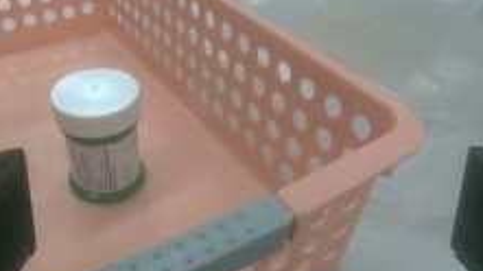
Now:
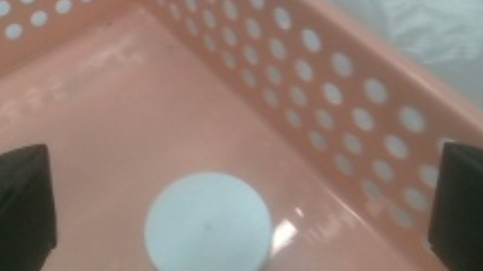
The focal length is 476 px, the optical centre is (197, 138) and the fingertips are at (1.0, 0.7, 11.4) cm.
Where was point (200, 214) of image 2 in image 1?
[91, 82]
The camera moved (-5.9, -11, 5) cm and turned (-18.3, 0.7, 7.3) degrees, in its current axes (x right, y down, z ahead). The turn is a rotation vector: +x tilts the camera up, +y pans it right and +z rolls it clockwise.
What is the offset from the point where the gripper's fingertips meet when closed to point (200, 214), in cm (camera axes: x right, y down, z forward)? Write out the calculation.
Same point in image 1: (91, 82)
Lens distortion: small
Corrected for the turn = (91, 82) rotated by (18.3, -0.7, -7.3) degrees = (58, -68)
Disparity in y = -68 - 214 = -282 px
Pixels from centre = -68 - 138 = -206 px
Depth = (focal length · move down - pixels from centre · move ahead) / disparity = (476 · (-11) - (-206) · 5) / (-282) = (-5236 - (-1030)) / (-282) = -4206 / (-282) = 14.9 cm
Right of the camera = (x - centre x) · depth / focal length = (200 - 197) · 14.9 / 476 = 0.1 cm
Down from the camera = (y - centre y) · depth / focal length = (214 - 138) · 14.9 / 476 = 2.4 cm
Offset = (right, down, depth) - fingertips = (0.1, 2.4, 14.9) - (1.0, 0.7, 11.4) = (-0.9, 1.7, 3.5) cm
Between the fingers? no
